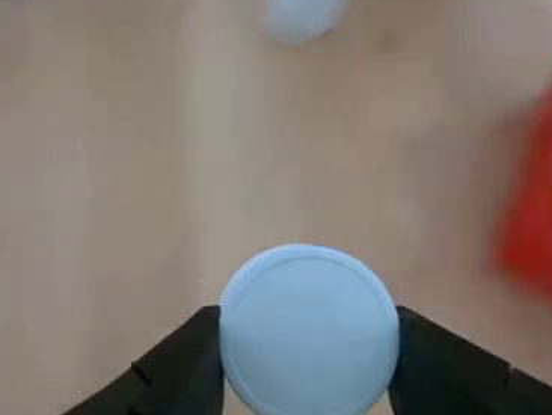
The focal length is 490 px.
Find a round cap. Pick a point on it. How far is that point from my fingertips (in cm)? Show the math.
Where the fingertips would meet: at (302, 326), depth ≈ 10.9 cm
Round cap: at (308, 332), depth ≈ 8.8 cm
Forward = object depth - fingertip depth = 8.8 - 10.9 = -2.1 cm
Right of the fingertips ≈ -0.1 cm
Down from the fingertips ≈ -0.2 cm
Distance = sqrt(forward^2 + right^2 + down^2) = sqrt((-2.1)^2 + (-0.1)^2 + (-0.2)^2) = 2.1 cm
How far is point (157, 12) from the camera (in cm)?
25.5
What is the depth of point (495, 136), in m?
0.27
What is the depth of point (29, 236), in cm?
20.1
